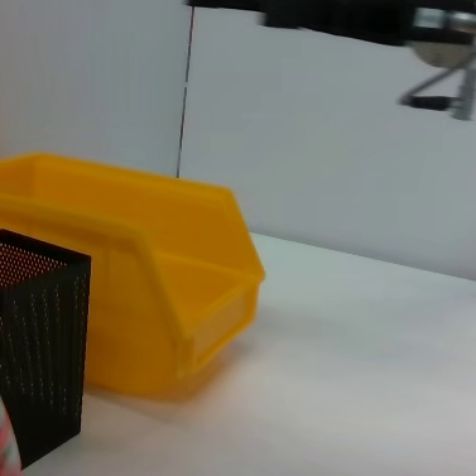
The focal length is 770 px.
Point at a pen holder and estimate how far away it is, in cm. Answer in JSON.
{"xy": [41, 337], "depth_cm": 40.6}
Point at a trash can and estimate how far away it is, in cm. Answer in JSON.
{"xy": [135, 274], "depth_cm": 47.3}
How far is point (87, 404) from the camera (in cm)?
49.2
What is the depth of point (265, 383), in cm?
54.2
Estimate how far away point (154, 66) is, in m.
0.866
